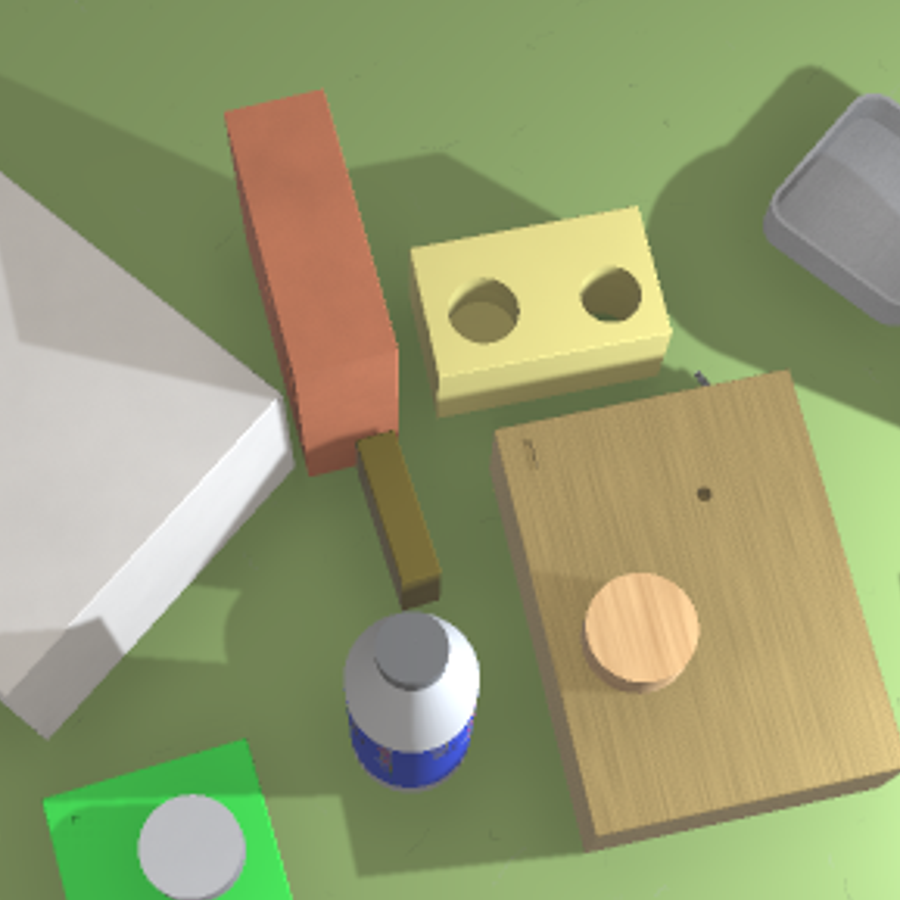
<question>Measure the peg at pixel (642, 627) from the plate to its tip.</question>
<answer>2.3 centimetres</answer>
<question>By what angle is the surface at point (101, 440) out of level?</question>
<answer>0°</answer>
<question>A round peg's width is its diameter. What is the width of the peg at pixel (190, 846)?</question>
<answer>4.9 centimetres</answer>
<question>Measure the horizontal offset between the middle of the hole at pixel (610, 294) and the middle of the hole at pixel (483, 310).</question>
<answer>6.4 centimetres</answer>
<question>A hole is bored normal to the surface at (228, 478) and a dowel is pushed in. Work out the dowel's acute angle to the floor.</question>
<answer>1°</answer>
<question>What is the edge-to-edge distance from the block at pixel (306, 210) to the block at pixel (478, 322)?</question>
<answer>2.4 centimetres</answer>
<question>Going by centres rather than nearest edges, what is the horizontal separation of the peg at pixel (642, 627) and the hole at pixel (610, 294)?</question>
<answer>17.7 centimetres</answer>
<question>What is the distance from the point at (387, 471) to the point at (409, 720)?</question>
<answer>16.5 centimetres</answer>
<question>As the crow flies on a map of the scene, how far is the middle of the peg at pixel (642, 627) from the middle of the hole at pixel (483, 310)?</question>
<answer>18.2 centimetres</answer>
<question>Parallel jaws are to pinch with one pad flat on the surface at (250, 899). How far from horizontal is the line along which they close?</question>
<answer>89°</answer>
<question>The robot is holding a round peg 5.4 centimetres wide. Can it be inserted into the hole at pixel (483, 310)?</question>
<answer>no</answer>
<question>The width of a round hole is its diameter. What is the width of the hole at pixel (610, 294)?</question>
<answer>3.1 centimetres</answer>
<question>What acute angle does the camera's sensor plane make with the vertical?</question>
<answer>70°</answer>
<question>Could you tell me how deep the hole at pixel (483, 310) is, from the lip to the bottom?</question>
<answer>2.9 centimetres</answer>
